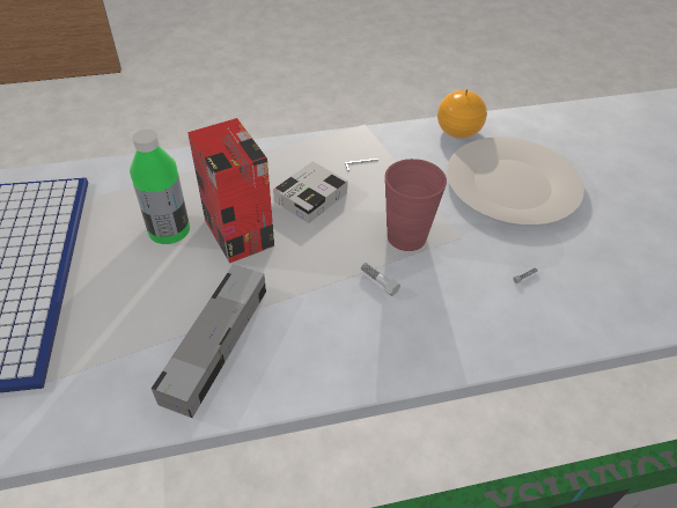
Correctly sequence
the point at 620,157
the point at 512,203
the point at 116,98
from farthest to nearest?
1. the point at 116,98
2. the point at 620,157
3. the point at 512,203

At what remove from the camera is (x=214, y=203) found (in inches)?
29.54

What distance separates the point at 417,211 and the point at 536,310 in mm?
198

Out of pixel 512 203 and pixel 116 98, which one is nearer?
pixel 512 203

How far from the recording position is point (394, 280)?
2.520 ft

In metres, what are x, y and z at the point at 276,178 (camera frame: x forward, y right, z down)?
(0.928, -0.098, -0.118)

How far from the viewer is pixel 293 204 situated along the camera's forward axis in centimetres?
85.9

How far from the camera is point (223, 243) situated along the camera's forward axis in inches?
31.14

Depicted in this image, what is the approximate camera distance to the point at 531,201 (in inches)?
35.37

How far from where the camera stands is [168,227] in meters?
0.806

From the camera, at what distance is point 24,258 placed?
782mm

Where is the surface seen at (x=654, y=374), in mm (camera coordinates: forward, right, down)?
(1497, 787, 300)

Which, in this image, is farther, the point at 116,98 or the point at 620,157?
the point at 116,98

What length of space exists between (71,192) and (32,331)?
24.9 cm

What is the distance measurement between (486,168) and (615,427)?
0.811m

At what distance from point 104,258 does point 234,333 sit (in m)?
0.238

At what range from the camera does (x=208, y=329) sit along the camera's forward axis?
68.6cm

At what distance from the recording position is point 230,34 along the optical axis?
2.632 metres

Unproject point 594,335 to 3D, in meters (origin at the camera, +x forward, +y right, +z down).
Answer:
(0.741, 0.316, 0.100)

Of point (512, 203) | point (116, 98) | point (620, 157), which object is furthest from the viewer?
point (116, 98)

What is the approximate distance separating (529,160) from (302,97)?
4.863ft

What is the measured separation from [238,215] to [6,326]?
307 millimetres
